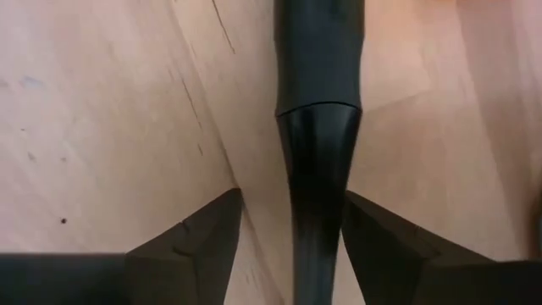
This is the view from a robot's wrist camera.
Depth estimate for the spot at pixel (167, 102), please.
99 millimeters
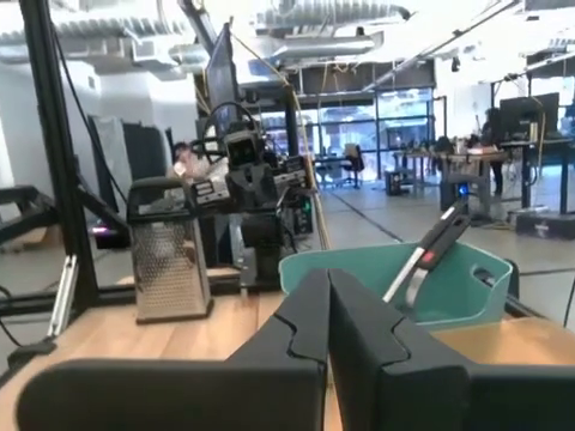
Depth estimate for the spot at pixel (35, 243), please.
4042 millimeters
